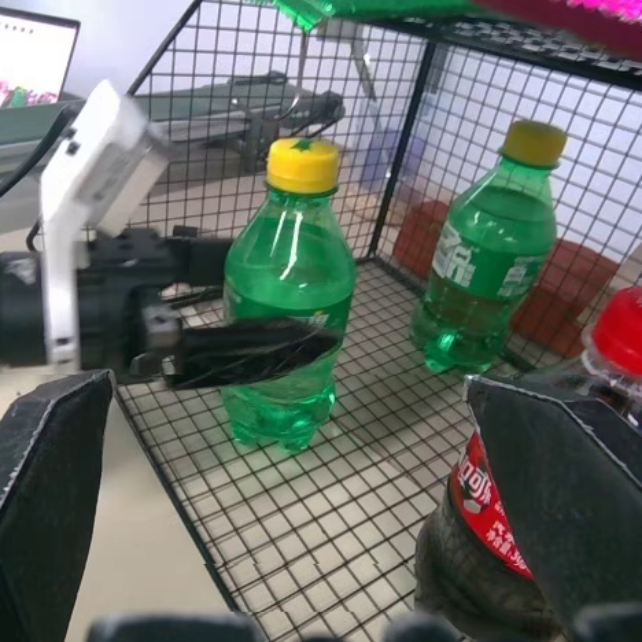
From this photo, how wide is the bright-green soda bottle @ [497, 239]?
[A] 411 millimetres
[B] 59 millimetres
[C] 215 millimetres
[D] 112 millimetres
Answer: B
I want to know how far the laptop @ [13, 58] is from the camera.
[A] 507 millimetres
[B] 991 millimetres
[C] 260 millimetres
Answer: B
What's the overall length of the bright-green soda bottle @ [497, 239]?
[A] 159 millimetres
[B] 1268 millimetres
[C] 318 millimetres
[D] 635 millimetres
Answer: A
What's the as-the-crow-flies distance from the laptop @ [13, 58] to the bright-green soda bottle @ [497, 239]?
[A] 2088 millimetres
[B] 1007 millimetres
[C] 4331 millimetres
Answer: B
